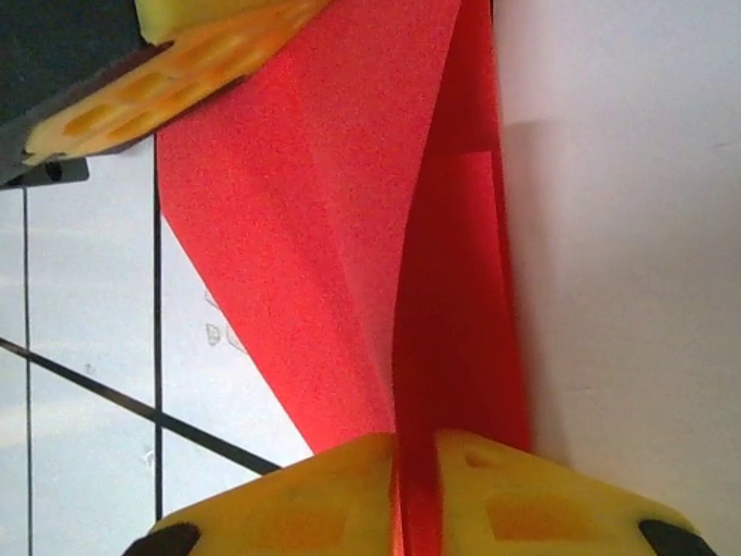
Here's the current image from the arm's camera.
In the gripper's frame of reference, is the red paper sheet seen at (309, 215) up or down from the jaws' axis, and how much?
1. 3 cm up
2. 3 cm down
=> 1. 3 cm up
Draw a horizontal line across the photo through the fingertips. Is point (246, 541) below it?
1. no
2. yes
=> 2. yes
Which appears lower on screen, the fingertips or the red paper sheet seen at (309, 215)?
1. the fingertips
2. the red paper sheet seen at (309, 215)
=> 1. the fingertips
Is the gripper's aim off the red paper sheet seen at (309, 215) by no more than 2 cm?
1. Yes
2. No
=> 2. No
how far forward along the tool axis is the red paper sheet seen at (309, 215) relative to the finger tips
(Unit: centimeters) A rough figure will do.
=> 4 cm.
